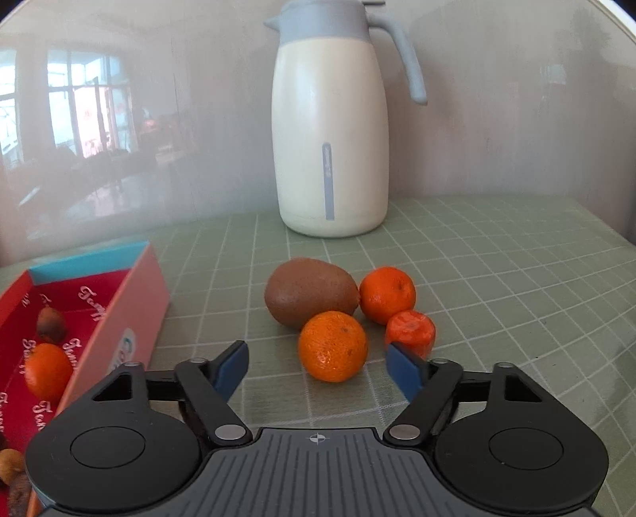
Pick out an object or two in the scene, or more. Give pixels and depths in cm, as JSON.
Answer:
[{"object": "kiwi", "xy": [310, 292], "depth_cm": 17.4}, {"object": "jug", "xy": [329, 158], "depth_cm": 26.3}, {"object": "orange chunk", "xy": [411, 330], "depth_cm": 16.2}, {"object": "open red box", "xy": [119, 318], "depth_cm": 14.3}]

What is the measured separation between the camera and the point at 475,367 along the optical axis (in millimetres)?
159

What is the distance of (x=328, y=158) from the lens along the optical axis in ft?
0.86

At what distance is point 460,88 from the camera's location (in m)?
0.35

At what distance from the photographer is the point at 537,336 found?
17.1 cm

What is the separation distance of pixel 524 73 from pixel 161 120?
23.12 inches

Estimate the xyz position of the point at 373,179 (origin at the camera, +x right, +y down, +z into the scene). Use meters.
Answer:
(0.056, -0.097, 0.289)

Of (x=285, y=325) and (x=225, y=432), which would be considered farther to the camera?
(x=285, y=325)

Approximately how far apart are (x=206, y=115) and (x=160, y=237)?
0.18 m

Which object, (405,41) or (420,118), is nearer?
(405,41)

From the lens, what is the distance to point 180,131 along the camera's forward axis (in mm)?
347

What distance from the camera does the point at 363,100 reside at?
0.814 ft

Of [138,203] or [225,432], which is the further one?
[138,203]

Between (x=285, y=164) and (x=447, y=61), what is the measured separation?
12.01 inches

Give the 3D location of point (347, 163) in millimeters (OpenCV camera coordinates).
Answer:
(28, -106, 269)

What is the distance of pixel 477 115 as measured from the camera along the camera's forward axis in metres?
0.37

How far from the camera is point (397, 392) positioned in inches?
6.01

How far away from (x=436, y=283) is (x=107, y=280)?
0.934ft
